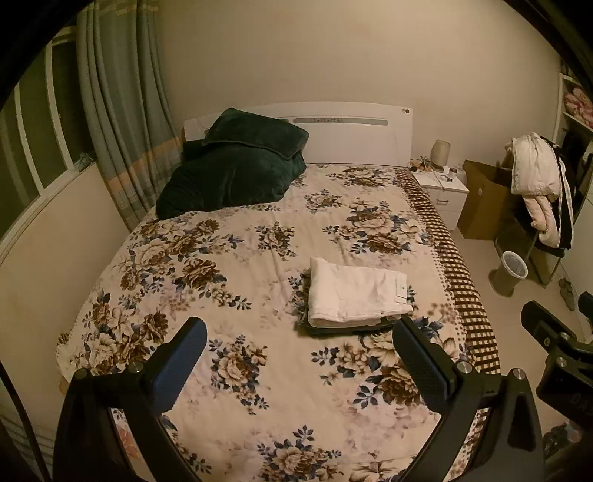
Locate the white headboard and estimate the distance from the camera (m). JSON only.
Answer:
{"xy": [356, 134], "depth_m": 1.433}

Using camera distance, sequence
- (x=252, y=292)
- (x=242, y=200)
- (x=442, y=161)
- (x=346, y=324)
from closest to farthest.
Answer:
1. (x=346, y=324)
2. (x=252, y=292)
3. (x=242, y=200)
4. (x=442, y=161)

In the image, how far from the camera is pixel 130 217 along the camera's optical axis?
123.8 cm

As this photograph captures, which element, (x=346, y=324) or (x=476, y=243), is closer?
(x=346, y=324)

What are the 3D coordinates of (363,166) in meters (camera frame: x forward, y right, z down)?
(1.483, 0.472, -0.599)

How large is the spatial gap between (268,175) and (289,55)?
0.950m

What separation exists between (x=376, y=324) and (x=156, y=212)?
1.300 m

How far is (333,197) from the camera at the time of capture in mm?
1181

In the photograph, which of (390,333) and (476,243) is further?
(476,243)

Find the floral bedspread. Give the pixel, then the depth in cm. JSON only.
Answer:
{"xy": [237, 252], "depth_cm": 90.6}

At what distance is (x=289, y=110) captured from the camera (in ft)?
4.587

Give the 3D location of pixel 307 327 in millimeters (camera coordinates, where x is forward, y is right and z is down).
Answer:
(641, 32, 224)

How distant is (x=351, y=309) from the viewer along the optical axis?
57.9cm

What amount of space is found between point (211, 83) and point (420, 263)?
5.916 ft

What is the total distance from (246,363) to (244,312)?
17.5 centimetres

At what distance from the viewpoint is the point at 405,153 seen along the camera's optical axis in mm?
1464

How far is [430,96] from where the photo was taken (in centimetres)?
118.4

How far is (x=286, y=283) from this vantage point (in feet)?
2.536

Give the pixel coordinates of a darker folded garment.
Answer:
[308,326]

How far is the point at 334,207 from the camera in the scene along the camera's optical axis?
1115 millimetres
